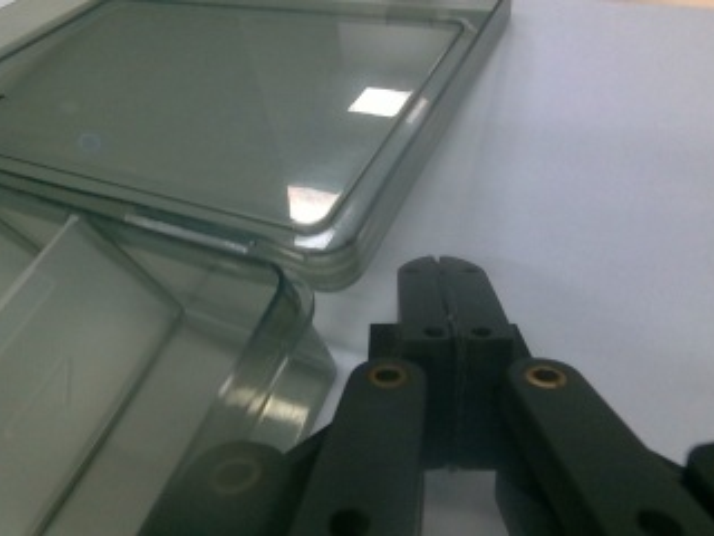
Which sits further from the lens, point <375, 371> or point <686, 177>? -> Point <686, 177>
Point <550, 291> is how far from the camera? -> Approx. 112 millimeters
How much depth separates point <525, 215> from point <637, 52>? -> Approx. 22 millimeters
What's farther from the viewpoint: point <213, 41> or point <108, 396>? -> Point <213, 41>
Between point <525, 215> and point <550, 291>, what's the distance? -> Approx. 23 millimeters
